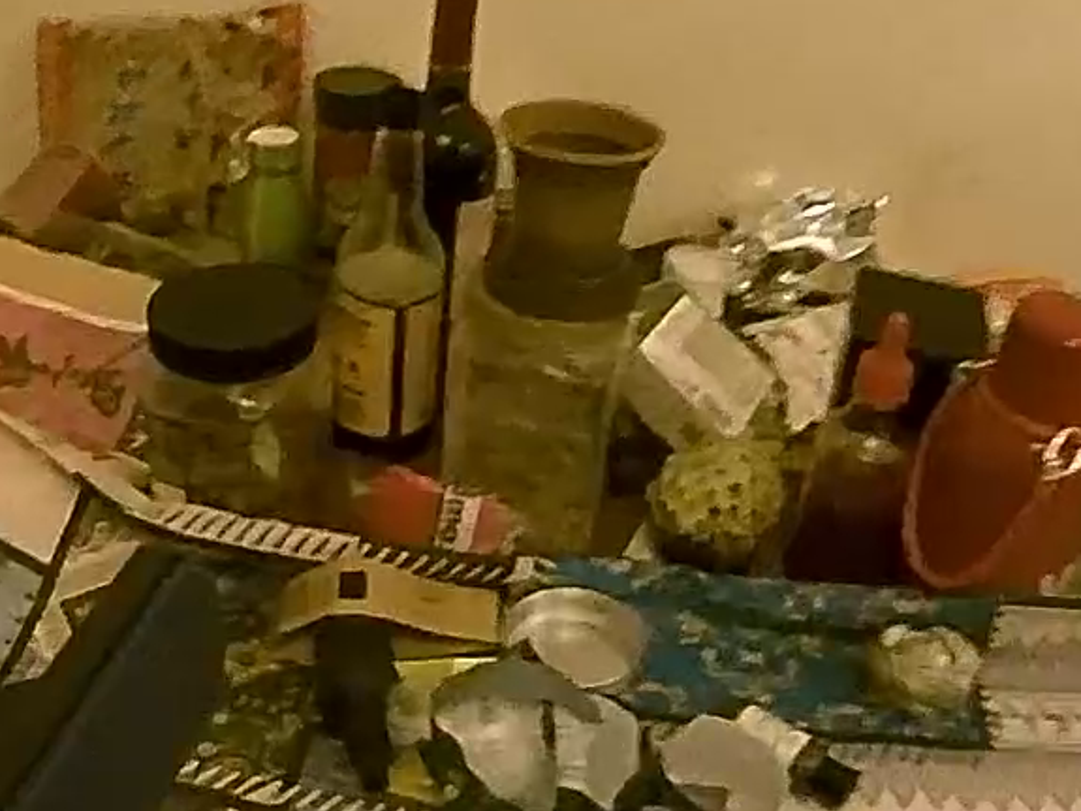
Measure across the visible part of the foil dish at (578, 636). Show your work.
Actual span ≈ 7.1 cm
Opposite edges: (516, 602), (642, 665)
Span in the image = √((642 - 516)² + (665 - 602)²) = 141 px
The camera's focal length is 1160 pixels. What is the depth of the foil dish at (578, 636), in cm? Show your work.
Distance from the camera = focal length × actual span / span in the image = 1160 × 7.1 / 141 = 58.4 cm
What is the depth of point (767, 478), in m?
0.642
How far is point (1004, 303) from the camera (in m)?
0.854
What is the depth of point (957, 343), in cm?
62.7
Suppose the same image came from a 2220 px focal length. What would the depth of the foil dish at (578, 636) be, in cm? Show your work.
Distance from the camera = focal length × actual span / span in the image = 2220 × 7.1 / 141 = 111.8 cm
